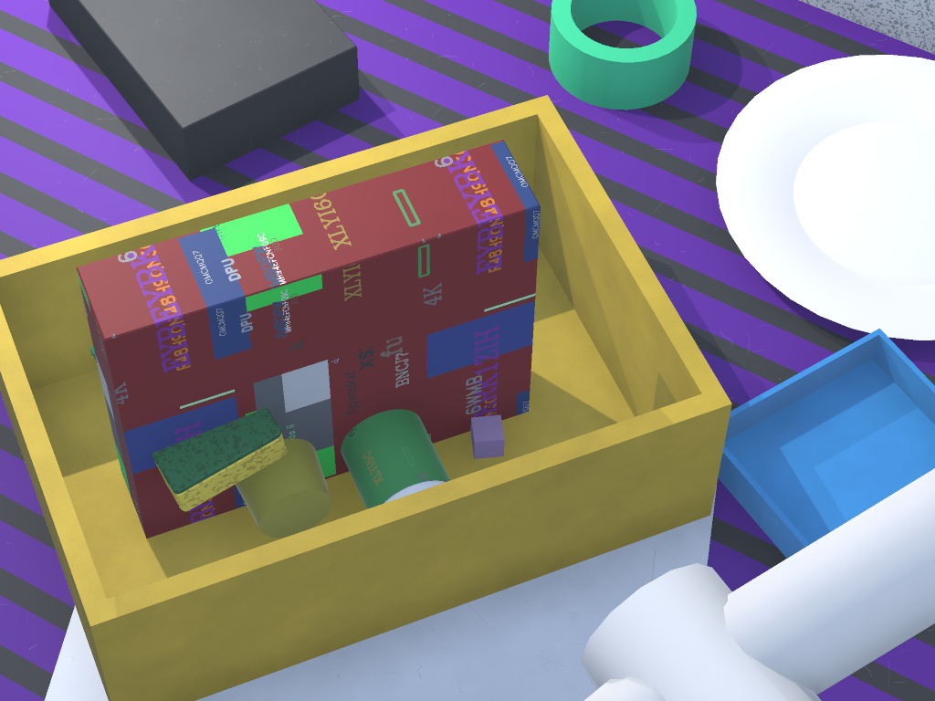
- how far between the box near (322, 319) and the tray near (830, 442)
Use feet. Roughly is fine. Digits only.
= 1
- What's the distance from my viewpoint to the tray near (830, 442)? Use feet. Roughly is fine. Digits only.
= 4
- i need the depth for point (879, 426)
Use feet. Roughly is fine. Digits only.
= 4
- Checking: how far is the box near (322, 319) from my camera right now? Use feet. Roughly is fine. Digits only.
= 4
- Along the viewing direction, how far away is the cube near (488, 436)? Use feet. Roughly is fine. Digits only.
= 4
- Quick one: point (561, 540) or point (563, 62), which is farther out from the camera?
= point (563, 62)
